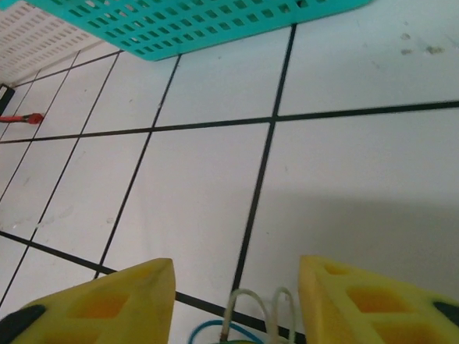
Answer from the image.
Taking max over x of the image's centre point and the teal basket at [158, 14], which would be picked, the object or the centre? the centre
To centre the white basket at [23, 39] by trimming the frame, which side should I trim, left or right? right
